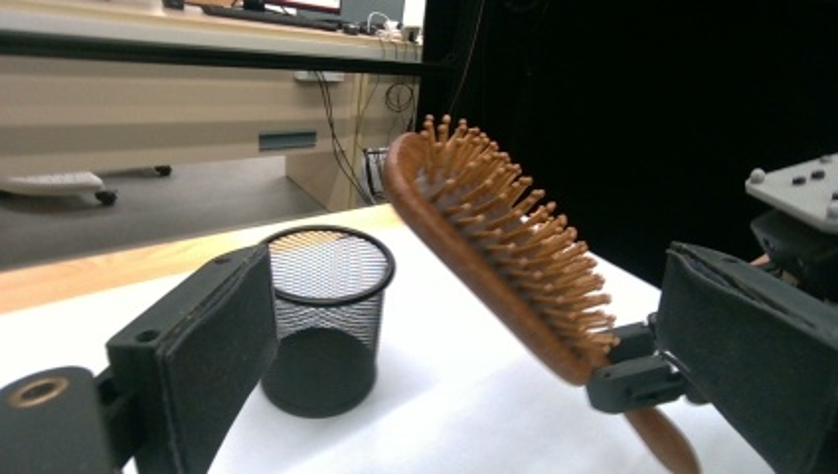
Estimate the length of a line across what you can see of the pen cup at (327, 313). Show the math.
True span: about 12.7 cm
Edges: (326, 415), (329, 226)
Span in pixels = sqrt((329 - 326)^2 + (415 - 226)^2) = 189 px
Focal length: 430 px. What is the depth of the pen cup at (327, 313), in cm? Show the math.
Distance = focal length * true span / span in pixels = 430 * 12.7 / 189 = 28.9 cm
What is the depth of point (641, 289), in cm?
49.4
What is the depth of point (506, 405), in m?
0.315
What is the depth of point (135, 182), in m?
1.844
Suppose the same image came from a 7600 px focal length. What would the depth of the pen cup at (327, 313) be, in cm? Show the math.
Distance = focal length * true span / span in pixels = 7600 * 12.7 / 189 = 510.7 cm
